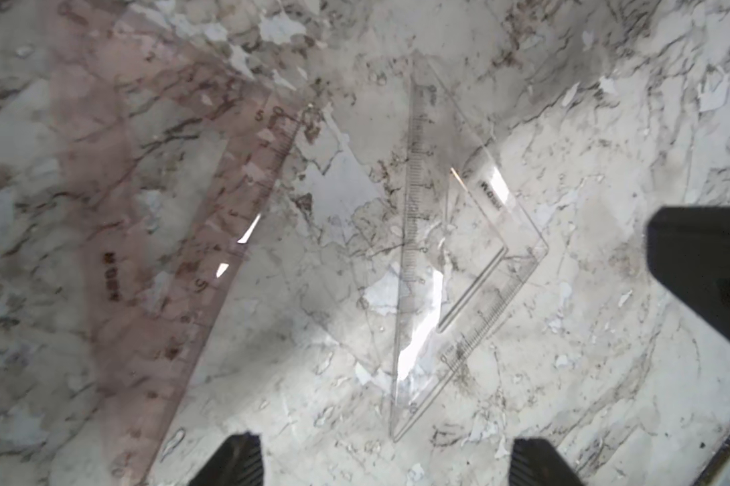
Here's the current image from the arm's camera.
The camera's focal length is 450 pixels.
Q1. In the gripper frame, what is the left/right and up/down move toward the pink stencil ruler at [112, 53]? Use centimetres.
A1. left 6.9 centimetres / up 6.8 centimetres

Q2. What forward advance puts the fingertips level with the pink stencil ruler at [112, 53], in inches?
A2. 2.2 inches

